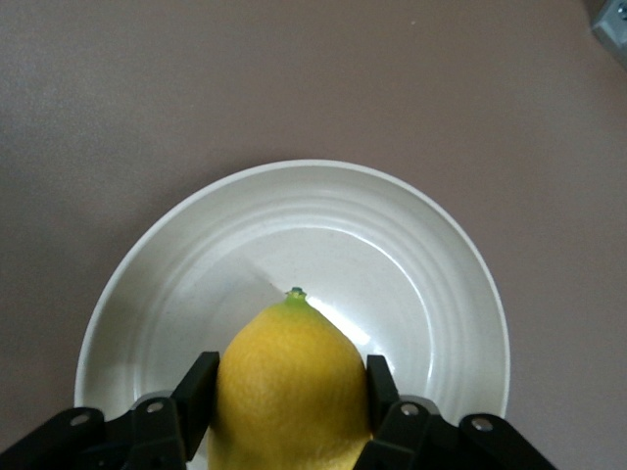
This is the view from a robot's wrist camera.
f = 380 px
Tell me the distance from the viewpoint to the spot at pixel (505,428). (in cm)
10.4
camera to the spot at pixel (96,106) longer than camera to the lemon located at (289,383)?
Yes.
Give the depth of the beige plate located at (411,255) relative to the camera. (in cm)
19.8
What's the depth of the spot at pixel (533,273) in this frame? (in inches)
9.1
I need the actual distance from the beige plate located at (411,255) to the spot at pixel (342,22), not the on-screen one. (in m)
0.130
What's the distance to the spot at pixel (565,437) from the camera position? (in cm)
23.5
